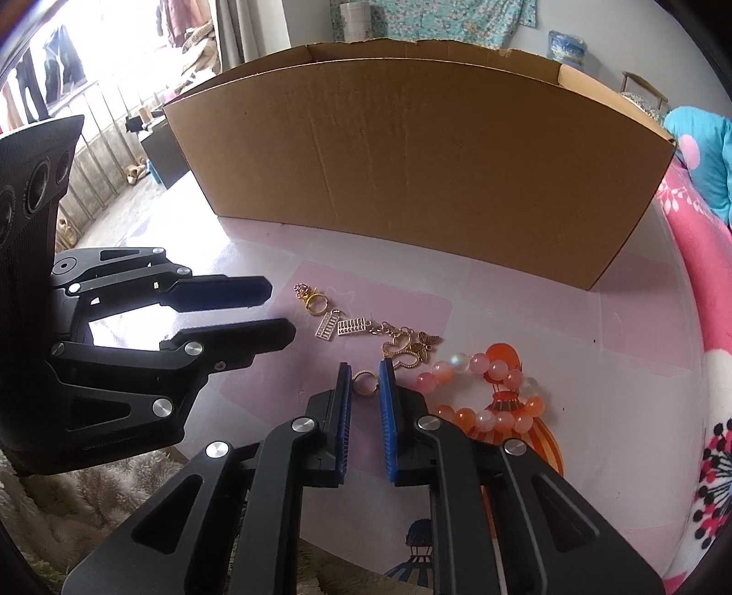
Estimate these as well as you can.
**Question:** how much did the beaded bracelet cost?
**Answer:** Can't tell its price from the photo.

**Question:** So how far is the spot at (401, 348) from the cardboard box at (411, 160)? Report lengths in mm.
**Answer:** 96 mm

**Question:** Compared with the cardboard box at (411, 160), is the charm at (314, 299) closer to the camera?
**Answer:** Nope

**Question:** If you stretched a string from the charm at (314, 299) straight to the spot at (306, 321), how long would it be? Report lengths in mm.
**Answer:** 15 mm

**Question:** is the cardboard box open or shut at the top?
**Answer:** open at the top

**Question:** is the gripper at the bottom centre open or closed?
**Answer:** nearly closed, small gap around a ring

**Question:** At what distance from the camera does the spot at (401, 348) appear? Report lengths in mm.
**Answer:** 144 mm

